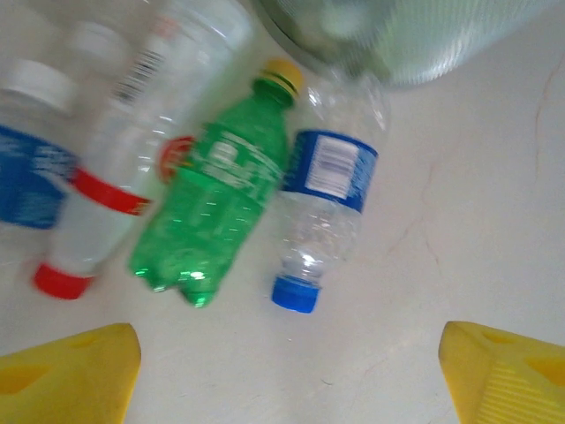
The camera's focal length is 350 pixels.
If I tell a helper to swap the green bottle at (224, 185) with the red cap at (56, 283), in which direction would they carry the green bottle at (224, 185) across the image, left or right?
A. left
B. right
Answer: A.
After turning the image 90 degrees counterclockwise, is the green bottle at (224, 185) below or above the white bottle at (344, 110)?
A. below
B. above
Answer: A.
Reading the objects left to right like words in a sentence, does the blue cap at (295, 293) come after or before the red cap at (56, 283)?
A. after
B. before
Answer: A.
